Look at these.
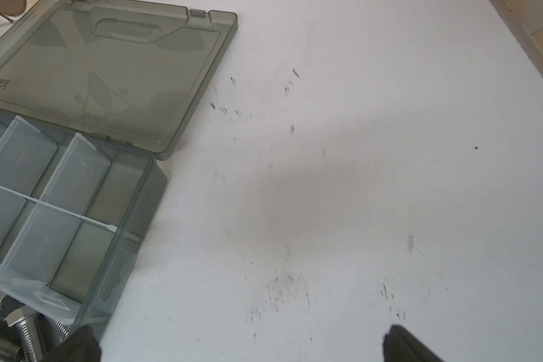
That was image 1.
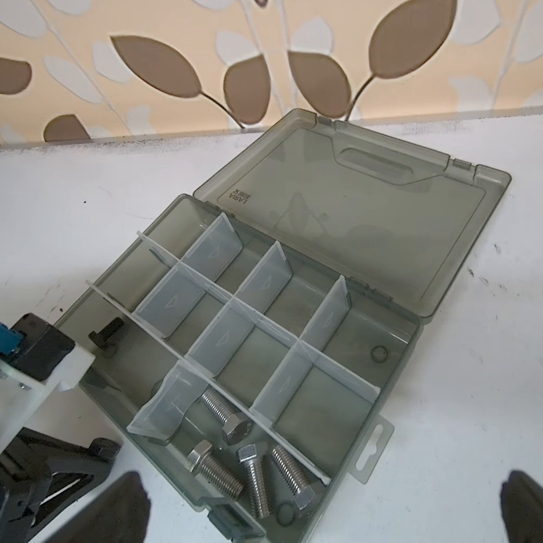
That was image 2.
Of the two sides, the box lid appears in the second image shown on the right.
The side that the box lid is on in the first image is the left.
